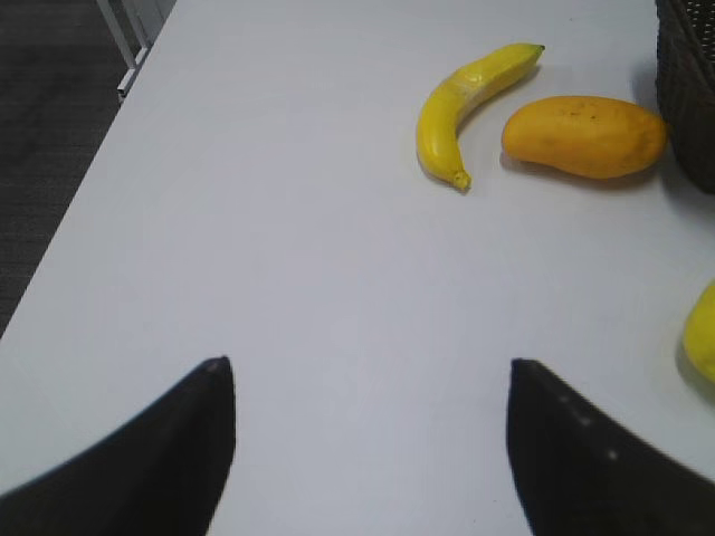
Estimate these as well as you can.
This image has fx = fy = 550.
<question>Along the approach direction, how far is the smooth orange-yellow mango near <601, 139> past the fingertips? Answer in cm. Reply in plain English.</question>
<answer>Only counting the approach direction, the smooth orange-yellow mango near <601, 139> is forward of the fingertip plane by 29.1cm.</answer>
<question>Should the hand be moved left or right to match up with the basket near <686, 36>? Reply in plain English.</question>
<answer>Compared with the jaws, the basket near <686, 36> is off to the right.</answer>
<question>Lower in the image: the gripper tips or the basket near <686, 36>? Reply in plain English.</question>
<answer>In the image, the gripper tips appear lower than the basket near <686, 36>.</answer>
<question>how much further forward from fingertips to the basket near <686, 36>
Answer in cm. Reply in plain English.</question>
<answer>Along the tool axis, the basket near <686, 36> sits beyond the tool tip by 27.3cm.</answer>
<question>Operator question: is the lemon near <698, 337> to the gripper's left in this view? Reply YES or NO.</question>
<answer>NO</answer>
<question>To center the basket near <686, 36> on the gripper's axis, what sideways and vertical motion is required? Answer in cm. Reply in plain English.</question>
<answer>Aligning the claw with the basket near <686, 36> in the gripper frame takes 20.2cm right and 7.3cm up.</answer>
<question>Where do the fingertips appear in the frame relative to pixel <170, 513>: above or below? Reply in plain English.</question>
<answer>In the frame, the fingertips are above pixel <170, 513>.</answer>
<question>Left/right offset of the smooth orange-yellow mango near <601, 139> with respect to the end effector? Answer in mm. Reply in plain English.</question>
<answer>To line the gripper up with the smooth orange-yellow mango near <601, 139>, it needs to move 167mm right.</answer>
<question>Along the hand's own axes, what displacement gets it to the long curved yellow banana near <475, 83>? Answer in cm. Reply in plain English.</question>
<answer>In the gripper's frame, the offset from the fingertips to the long curved yellow banana near <475, 83> is 9.6cm right, 3.6cm up and 39.4cm forward.</answer>
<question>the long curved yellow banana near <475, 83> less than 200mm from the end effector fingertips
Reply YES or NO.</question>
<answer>NO</answer>
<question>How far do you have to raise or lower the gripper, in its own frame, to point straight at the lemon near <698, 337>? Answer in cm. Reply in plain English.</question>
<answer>In the tool frame, the vertical correction needed to align with the lemon near <698, 337> is 8.4cm down.</answer>
